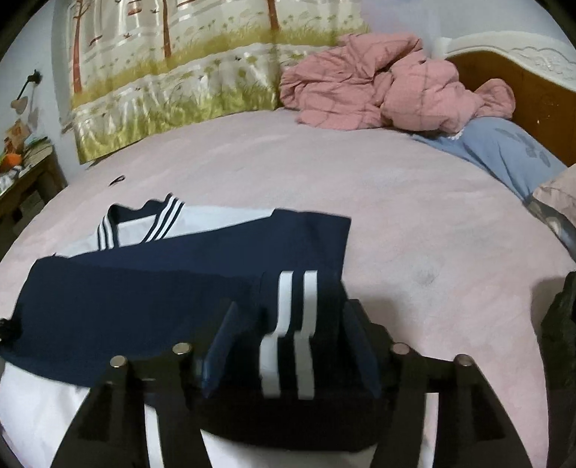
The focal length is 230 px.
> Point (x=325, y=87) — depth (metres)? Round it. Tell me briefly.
About 0.68 m.
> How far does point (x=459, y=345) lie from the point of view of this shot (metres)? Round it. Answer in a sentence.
Point (x=459, y=345) sits about 0.13 m away.
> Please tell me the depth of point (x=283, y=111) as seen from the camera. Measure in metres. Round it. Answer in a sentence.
Point (x=283, y=111) sits about 0.85 m away.
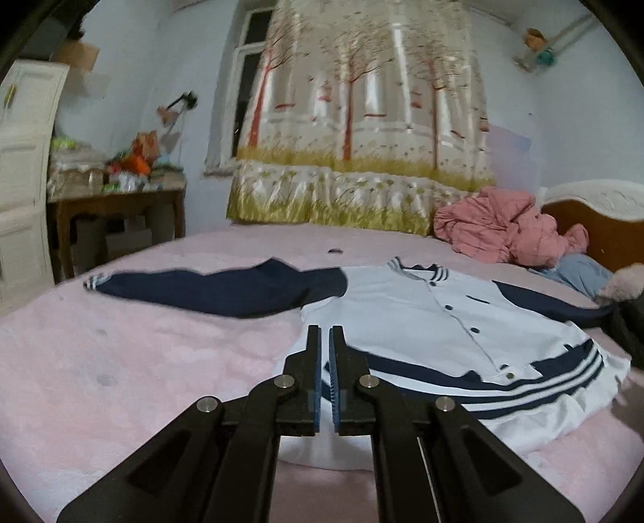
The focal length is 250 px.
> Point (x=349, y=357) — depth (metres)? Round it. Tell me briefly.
About 0.09 m.
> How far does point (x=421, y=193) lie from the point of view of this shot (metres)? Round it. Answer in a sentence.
Point (x=421, y=193) sits about 1.21 m away.
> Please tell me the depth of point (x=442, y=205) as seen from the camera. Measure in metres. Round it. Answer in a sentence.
Point (x=442, y=205) sits about 1.28 m away.
